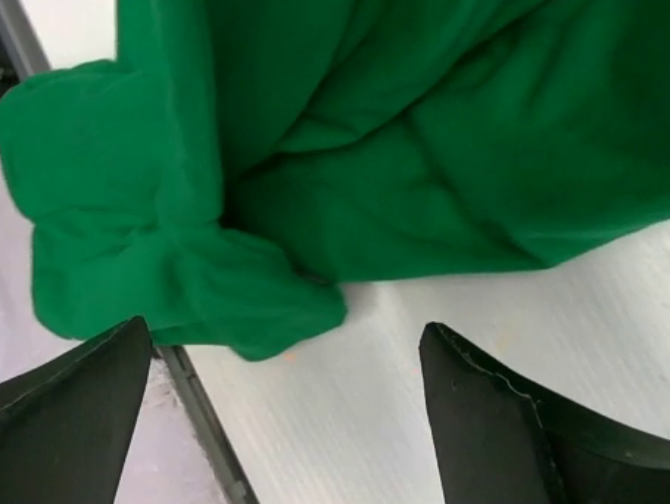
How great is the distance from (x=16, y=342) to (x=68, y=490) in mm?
298

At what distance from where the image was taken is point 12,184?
30.2cm

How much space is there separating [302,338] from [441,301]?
0.196 feet

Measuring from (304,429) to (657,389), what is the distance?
5.70 inches

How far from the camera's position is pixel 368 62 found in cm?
21.3

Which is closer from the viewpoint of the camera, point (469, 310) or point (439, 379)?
point (439, 379)

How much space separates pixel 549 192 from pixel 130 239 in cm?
18.2

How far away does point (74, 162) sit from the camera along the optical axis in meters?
0.278

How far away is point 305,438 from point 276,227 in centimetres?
10.0

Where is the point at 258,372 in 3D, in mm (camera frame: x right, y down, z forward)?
(-37, 58, 275)

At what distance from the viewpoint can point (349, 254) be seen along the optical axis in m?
0.232

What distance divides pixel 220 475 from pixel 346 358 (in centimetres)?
9.2

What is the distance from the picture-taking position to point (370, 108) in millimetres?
219

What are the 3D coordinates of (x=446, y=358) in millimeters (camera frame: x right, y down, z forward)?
(25, 24, 129)

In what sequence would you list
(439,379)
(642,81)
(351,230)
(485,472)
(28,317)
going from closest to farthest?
(485,472) → (439,379) → (642,81) → (351,230) → (28,317)

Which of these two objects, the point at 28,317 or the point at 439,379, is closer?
the point at 439,379

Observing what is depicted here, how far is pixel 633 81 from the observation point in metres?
0.199

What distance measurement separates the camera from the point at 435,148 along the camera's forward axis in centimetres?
22.4

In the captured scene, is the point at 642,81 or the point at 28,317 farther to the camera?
the point at 28,317

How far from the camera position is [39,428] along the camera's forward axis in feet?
0.285

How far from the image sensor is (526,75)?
212 millimetres

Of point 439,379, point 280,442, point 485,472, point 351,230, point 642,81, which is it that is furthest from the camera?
point 280,442

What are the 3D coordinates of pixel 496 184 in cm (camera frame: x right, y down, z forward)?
(5.9, -2.5, 21.6)
